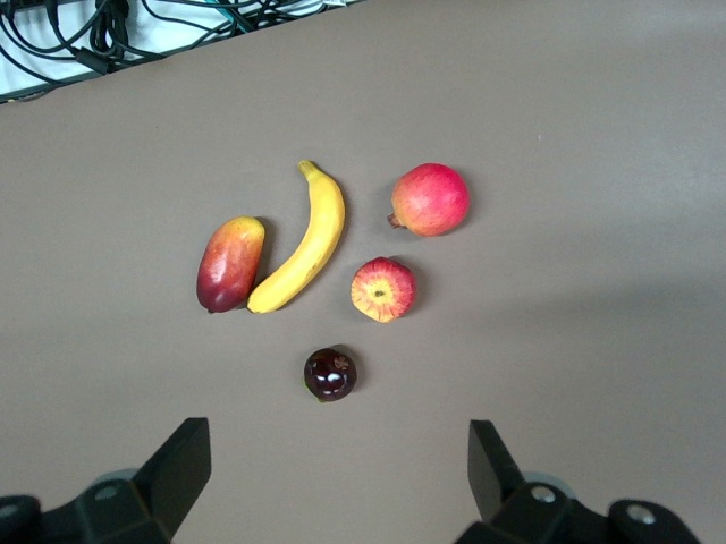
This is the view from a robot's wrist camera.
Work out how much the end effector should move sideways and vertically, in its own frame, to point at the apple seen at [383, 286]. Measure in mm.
Move the gripper 28 mm right and 27 mm up.
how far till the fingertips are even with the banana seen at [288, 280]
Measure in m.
0.34 m.
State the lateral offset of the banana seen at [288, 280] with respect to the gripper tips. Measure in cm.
I'd say 8 cm left.
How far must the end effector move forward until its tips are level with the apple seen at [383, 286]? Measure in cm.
29 cm forward.
